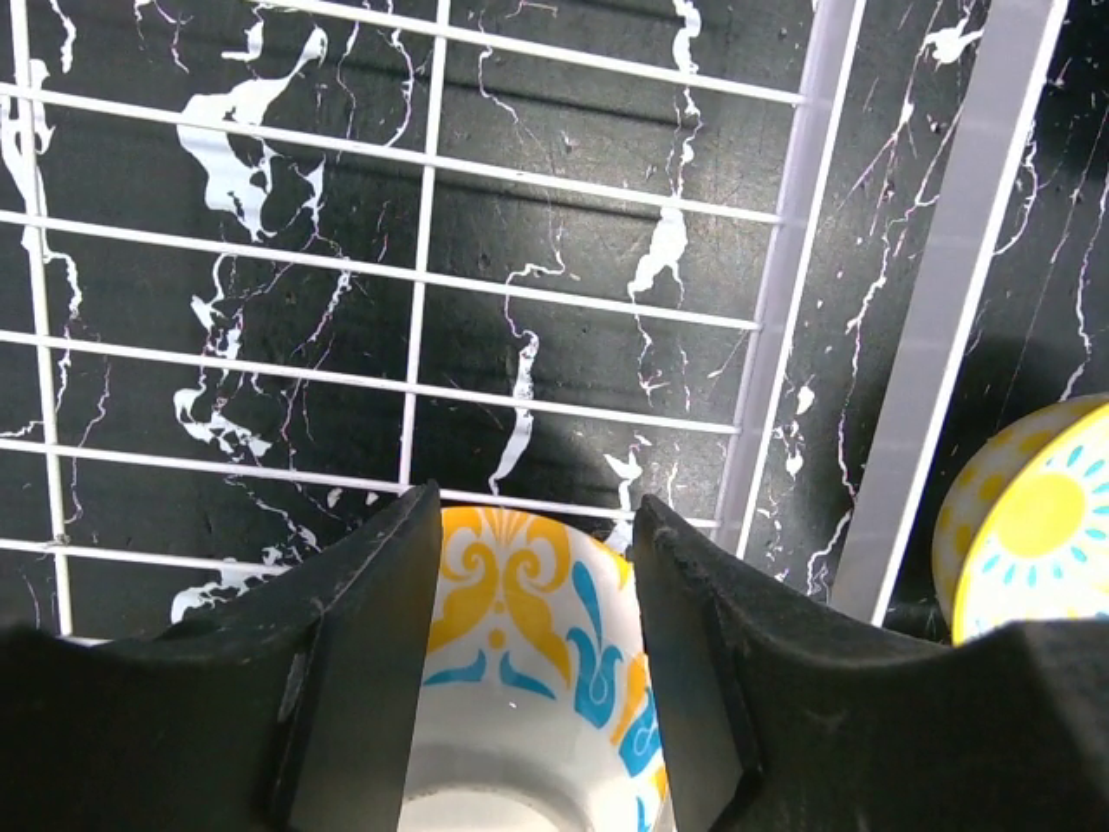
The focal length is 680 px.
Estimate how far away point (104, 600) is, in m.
0.220
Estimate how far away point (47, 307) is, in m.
0.194
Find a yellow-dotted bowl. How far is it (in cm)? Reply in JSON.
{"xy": [1007, 455], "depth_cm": 18.8}
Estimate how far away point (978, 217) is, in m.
0.102
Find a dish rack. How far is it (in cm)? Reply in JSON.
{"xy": [1014, 51], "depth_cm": 9.7}
